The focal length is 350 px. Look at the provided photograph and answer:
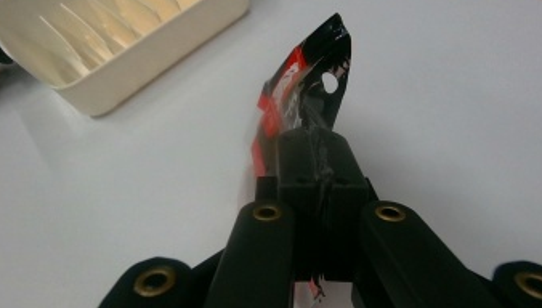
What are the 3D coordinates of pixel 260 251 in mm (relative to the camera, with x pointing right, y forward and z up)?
(-2, 62, -17)

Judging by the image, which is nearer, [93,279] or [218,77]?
[93,279]

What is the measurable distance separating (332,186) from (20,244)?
0.291 m

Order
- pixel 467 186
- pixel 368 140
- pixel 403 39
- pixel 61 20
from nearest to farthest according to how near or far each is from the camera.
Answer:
1. pixel 467 186
2. pixel 368 140
3. pixel 403 39
4. pixel 61 20

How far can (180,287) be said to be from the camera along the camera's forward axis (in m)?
0.057

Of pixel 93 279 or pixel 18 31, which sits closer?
pixel 93 279

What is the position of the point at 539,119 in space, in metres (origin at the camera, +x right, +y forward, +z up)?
(0.183, 0.234, 0.024)

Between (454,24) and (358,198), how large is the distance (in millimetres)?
294

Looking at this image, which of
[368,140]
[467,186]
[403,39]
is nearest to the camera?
[467,186]

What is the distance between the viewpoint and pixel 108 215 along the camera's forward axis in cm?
26.9

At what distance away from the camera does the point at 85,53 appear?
0.399 metres

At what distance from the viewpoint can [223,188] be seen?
10.24 inches

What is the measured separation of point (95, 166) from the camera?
30.3 centimetres

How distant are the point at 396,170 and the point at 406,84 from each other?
8.2 cm

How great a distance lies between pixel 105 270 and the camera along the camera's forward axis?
0.243 meters

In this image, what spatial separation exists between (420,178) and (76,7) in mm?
390

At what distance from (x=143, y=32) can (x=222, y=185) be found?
0.237 metres

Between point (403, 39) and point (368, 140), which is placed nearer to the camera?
point (368, 140)

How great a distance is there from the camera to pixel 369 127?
0.262 m

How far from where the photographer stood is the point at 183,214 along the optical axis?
0.255 meters

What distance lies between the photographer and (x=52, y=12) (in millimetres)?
367

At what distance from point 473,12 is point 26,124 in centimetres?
45.1

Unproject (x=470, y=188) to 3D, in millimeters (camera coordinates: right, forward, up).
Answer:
(126, 218, -22)
